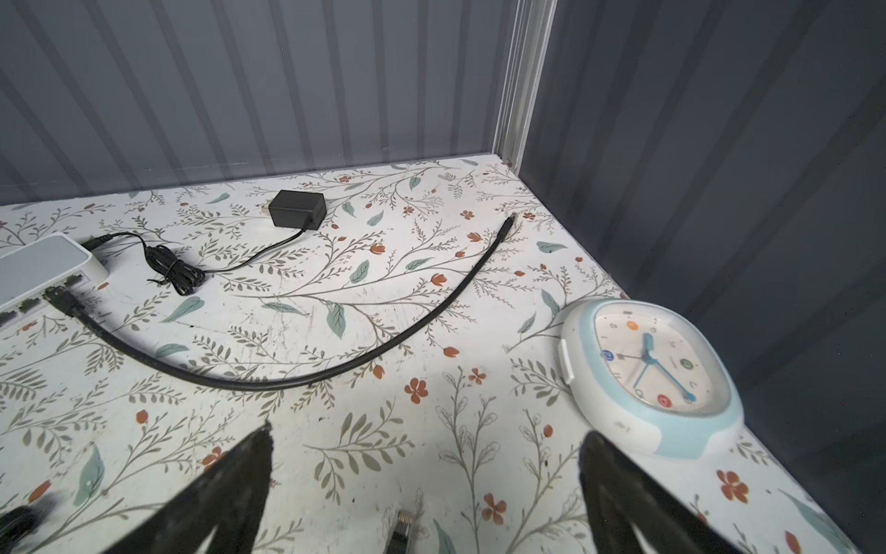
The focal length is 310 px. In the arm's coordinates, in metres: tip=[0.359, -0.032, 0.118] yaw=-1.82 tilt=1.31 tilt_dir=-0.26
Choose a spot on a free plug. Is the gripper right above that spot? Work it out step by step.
Free plug: at (401, 526)
Where the gripper would land: (416, 533)
Error right in the image: about -0.008 m
Error up in the image: about 0.003 m
Image right, in the arm's axes = (cos(yaw), sin(yaw)) = (cos(-1.82), sin(-1.82)) = (-0.247, -0.969)
Image up, in the arm's axes = (-sin(yaw), cos(yaw)) = (0.969, -0.247)
Move = error right * image right + error up * image up = -0.008 * (-0.247, -0.969) + 0.003 * (0.969, -0.247) = (0.005, 0.007) m
New position = tip + move = (0.359, -0.032) + (0.005, 0.007) = (0.364, -0.025) m
Length of the move = sqrt(0.005^2 + 0.007^2) = 0.009 m
Lined up (within 0.02 m)? 0.009 < 0.02, so yes
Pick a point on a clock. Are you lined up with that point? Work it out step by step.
Clock: at (651, 374)
Where the gripper would land: (416, 533)
Error right in the image: about 0.147 m
Error up in the image: about 0.067 m
Image right, in the arm's axes = (cos(yaw), sin(yaw)) = (cos(-1.82), sin(-1.82)) = (-0.247, -0.969)
Image up, in the arm's axes = (-sin(yaw), cos(yaw)) = (0.969, -0.247)
Move = error right * image right + error up * image up = 0.147 * (-0.247, -0.969) + 0.067 * (0.969, -0.247) = (0.029, -0.159) m
New position = tip + move = (0.359, -0.032) + (0.029, -0.159) = (0.388, -0.191) m
Length of the move = sqrt(0.029^2 + (-0.159)^2) = 0.162 m
Lined up (within 0.02 m)? 0.162 >= 0.02, so no
